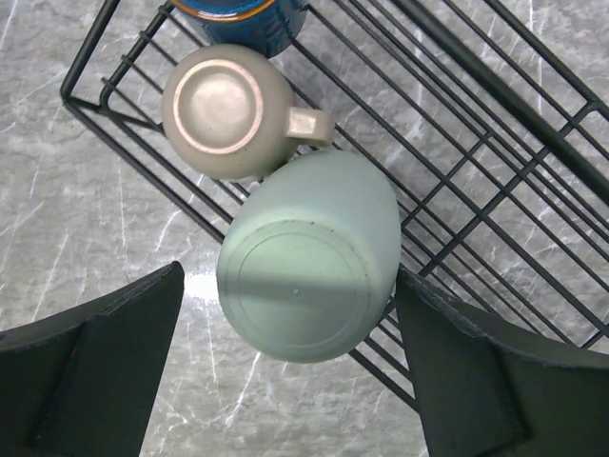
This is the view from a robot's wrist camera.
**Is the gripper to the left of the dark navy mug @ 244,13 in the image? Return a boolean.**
false

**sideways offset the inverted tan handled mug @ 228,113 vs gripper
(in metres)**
It comes to 0.03 metres to the left.

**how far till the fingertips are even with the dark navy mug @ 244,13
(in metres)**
0.09 metres from the fingertips.

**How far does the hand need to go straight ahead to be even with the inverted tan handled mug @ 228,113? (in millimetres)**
About 59 millimetres along the axis.

